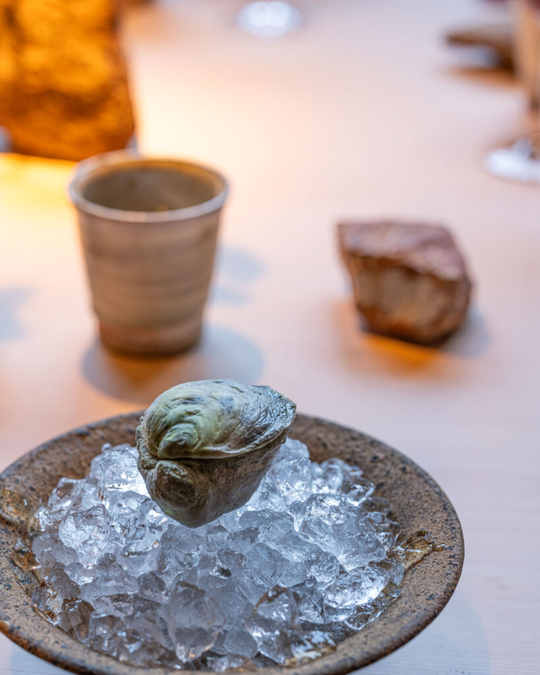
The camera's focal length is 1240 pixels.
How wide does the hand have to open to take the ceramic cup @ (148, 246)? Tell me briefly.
Approximately 0.075 m.
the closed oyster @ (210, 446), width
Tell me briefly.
Best guess: 0.059 m.
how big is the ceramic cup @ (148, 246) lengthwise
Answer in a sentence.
I'd say 0.112 m.
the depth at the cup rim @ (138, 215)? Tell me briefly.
0.660 m or so.
